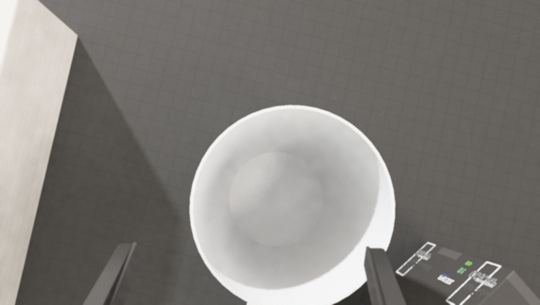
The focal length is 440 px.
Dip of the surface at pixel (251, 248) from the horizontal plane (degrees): 78
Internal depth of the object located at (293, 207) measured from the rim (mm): 110
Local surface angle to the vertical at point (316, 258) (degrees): 8
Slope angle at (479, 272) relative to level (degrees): 90
